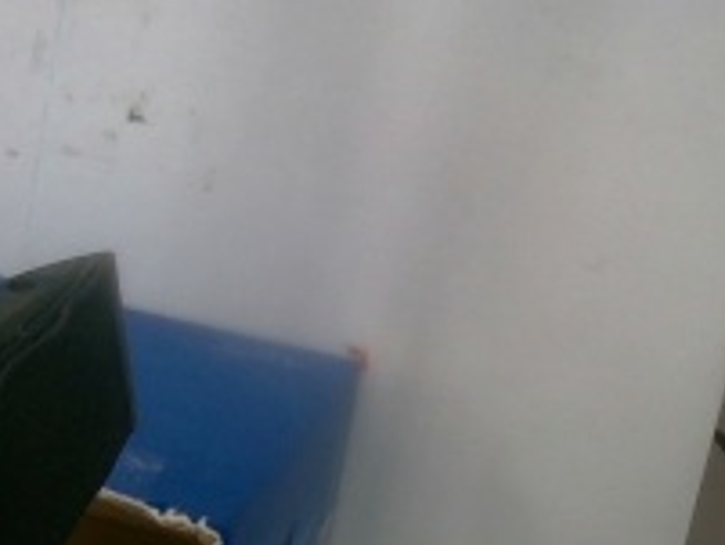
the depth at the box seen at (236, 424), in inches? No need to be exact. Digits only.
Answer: 9
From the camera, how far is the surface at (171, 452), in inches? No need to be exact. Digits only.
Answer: 8
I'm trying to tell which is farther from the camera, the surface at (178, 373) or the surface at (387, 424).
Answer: surface at (387, 424)
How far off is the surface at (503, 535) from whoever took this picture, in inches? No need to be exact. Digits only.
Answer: 13
